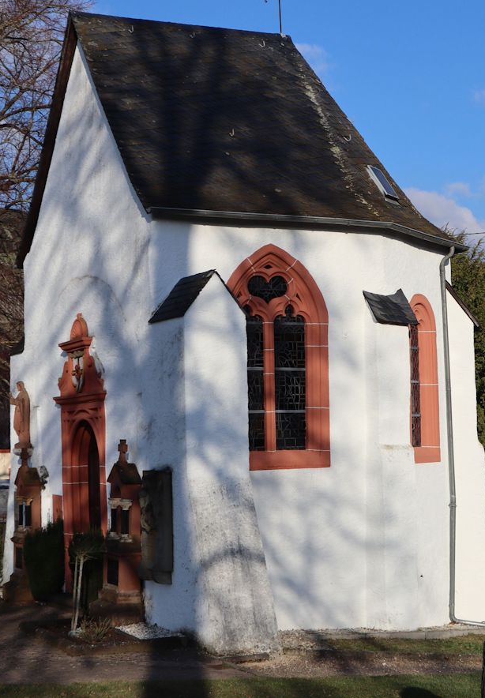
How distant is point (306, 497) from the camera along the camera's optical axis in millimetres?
14120

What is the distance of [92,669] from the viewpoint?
1077 cm

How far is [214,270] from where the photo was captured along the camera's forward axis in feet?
43.1

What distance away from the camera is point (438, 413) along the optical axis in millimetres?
16512

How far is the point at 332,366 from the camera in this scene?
14.5 m

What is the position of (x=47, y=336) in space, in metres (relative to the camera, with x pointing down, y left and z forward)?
(-0.20, 3.22, 17.59)

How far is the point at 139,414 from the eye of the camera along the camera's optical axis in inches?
545

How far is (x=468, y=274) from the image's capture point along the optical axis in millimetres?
23834

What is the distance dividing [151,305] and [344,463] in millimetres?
3406

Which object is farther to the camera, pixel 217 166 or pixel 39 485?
pixel 39 485

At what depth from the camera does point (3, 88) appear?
22722 millimetres

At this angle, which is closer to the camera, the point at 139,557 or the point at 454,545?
the point at 139,557

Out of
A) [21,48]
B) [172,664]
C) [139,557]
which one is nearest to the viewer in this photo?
[172,664]

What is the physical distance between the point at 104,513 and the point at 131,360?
103 inches

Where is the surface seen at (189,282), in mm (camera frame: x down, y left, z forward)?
(-841, 661, 13332)

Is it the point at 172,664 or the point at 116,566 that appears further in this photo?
the point at 116,566

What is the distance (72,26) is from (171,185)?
4.55m

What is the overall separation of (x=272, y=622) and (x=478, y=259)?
14.2m

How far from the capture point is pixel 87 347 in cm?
1549

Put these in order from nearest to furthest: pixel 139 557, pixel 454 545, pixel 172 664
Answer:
pixel 172 664 < pixel 139 557 < pixel 454 545

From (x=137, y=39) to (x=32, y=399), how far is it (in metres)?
6.28

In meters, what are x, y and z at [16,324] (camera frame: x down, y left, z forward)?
(-0.51, 4.80, 22.56)

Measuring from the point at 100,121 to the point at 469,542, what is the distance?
28.1ft
